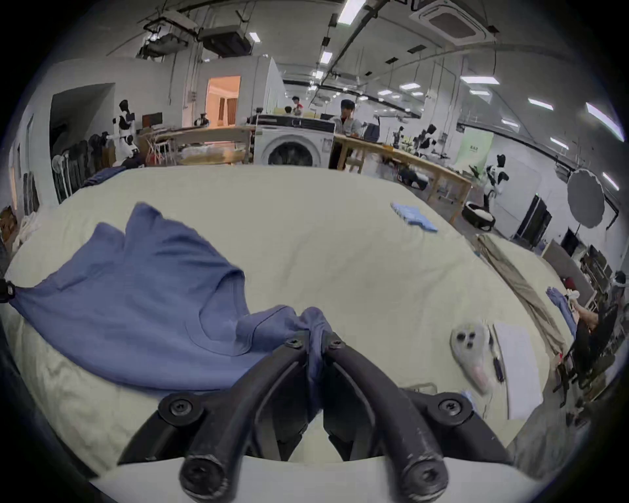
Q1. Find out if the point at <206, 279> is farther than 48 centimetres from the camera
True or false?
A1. False.

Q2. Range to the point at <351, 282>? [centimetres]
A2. 31.5

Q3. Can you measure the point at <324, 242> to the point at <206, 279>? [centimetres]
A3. 24.2

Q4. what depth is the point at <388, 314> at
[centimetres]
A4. 27.2

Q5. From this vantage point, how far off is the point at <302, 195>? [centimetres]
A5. 58.5

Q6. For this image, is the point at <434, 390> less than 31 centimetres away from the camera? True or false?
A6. True.

